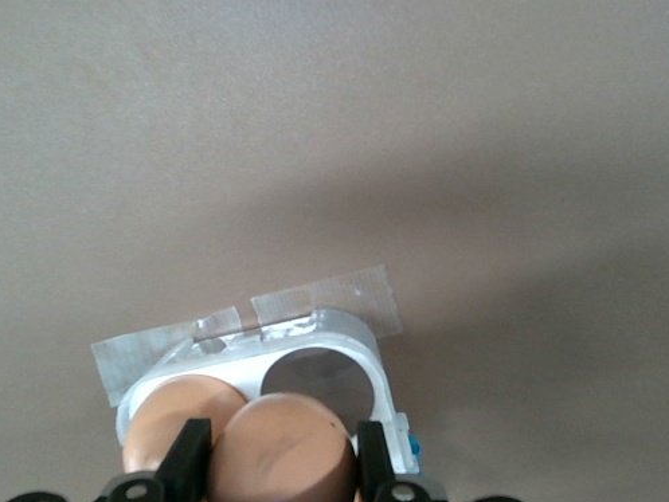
From the camera's point of view, is the surface at <341, 487> more than 10 in away?
(1) Yes
(2) No

2

Range to the surface at <611, 395>?
(1) 8.6 in
(2) 18.7 in

1

Along the viewing direction, how far away is the surface at <297, 16>?
(1) 25.8 in
(2) 13.9 in
(3) 47.7 in
(4) 7.5 in

4

Looking at this photo, what's the depth of the surface at <399, 258>?
(1) 1.3 in
(2) 2.5 in
(3) 8.2 in
(4) 4.5 in

3

What is the Euclidean distance between the surface at <399, 258> and the surface at <97, 344>?
(1) 2.9 in
(2) 1.6 in
(3) 9.4 in
(4) 5.3 in

4

Looking at this photo, what's the depth of the surface at <622, 494>?
(1) 15.9 in
(2) 8.9 in

2

I want to know how far the surface at <152, 173> is from the camera.
(1) 4.9 in
(2) 8.0 in

2

Calculate the distance from the surface at <341, 487> to the surface at <297, 16>.
(1) 3.5 in
(2) 11.2 in
(3) 6.3 in

3

